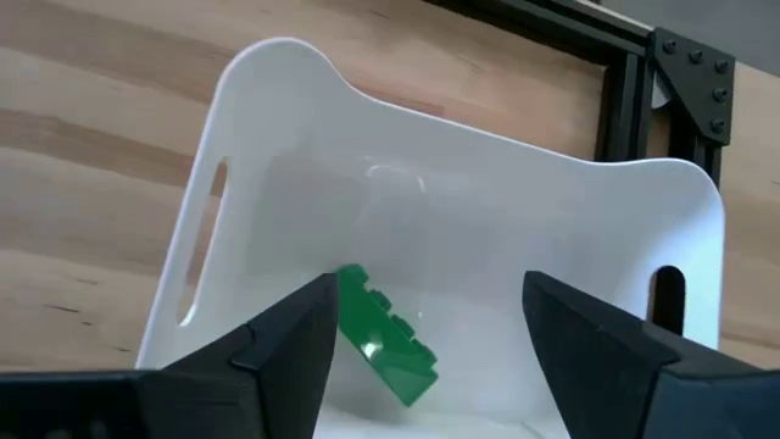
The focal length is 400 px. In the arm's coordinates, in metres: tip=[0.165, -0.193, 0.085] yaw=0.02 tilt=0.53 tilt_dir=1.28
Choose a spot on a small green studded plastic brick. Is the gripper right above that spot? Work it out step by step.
Small green studded plastic brick: at (378, 331)
Going straight down, the gripper lands at: (381, 282)
Error right in the picture ≈ -0.006 m
Error up in the picture ≈ -0.022 m
Picture right, in the arm's axes = (cos(yaw), sin(yaw)) = (cos(0.02), sin(0.02)) = (1.000, 0.020)
Picture up, in the arm's axes = (-sin(yaw), cos(yaw)) = (-0.020, 1.000)
Move = error right × picture right + error up × picture up = -0.006 × (1.000, 0.020) + (-0.022) × (-0.020, 1.000) = (-0.006, -0.022) m
Target = tip + move = (0.165, -0.193) + (-0.006, -0.022) = (0.159, -0.215) m
Length of the move = √((-0.006)² + (-0.022)²) = 0.023 m
Lined up (within 0.02 m)? 0.023 ≥ 0.02, so no
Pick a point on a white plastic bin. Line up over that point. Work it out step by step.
White plastic bin: at (372, 184)
Going straight down, the gripper lands at: (381, 282)
Error right in the picture ≈ -0.007 m
Error up in the picture ≈ 0.051 m
Picture right, in the arm's axes = (cos(yaw), sin(yaw)) = (cos(0.02), sin(0.02)) = (1.000, 0.020)
Picture up, in the arm's axes = (-sin(yaw), cos(yaw)) = (-0.020, 1.000)
Move = error right × picture right + error up × picture up = -0.007 × (1.000, 0.020) + 0.051 × (-0.020, 1.000) = (-0.008, 0.051) m
Target = tip + move = (0.165, -0.193) + (-0.008, 0.051) = (0.157, -0.142) m
Length of the move = √((-0.008)² + 0.051²) = 0.052 m
Lined up before moving (within 0.02 m)? 0.052 ≥ 0.02, so no
